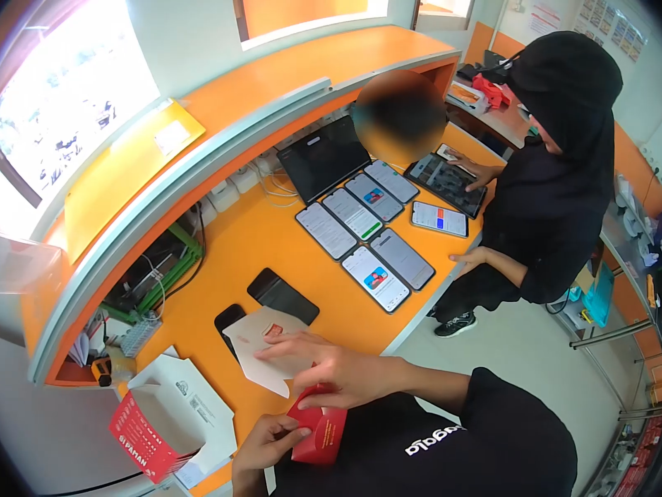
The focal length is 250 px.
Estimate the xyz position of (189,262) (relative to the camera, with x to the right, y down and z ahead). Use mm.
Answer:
(-347, 34, 553)

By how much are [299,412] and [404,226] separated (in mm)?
506

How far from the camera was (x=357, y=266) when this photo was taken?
586mm

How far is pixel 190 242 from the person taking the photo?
530 mm

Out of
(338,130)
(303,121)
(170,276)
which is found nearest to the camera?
(303,121)

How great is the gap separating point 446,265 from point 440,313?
75.3 centimetres

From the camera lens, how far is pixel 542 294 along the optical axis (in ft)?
1.46

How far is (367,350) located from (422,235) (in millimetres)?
317

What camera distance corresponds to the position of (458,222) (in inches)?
24.91

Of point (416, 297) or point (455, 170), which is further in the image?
point (455, 170)

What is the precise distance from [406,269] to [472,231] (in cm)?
24.1

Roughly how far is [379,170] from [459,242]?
30.7 centimetres

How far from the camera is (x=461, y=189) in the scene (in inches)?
26.82

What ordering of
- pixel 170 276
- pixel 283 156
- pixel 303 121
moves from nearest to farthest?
pixel 303 121 < pixel 170 276 < pixel 283 156

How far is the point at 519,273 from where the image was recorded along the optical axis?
0.49m

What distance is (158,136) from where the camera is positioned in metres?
0.36

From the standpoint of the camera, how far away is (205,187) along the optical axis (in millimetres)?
352

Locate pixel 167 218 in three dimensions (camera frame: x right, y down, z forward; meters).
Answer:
(-0.250, -0.047, 0.328)

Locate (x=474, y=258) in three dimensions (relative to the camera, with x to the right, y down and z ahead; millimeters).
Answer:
(370, 25, 581)

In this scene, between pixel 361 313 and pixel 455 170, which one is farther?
pixel 455 170

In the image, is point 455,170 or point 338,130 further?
point 338,130

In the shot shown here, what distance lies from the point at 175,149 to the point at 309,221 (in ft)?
1.22

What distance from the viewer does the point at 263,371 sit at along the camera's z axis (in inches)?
9.82
